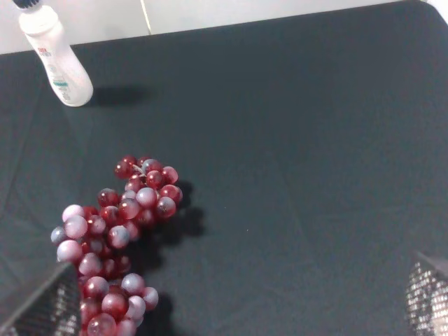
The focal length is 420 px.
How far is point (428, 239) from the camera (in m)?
0.408
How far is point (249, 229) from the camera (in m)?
0.433
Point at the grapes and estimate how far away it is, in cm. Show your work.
Pixel: (115, 244)
Endpoints: (119, 225), (119, 248)
Span in pixels = 248 - 225 = 23 px
True span: about 2.0 cm
Depth = focal length * true span / span in pixels = 420 * 2.0 / 23 = 36.5 cm
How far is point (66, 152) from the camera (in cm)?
52.8
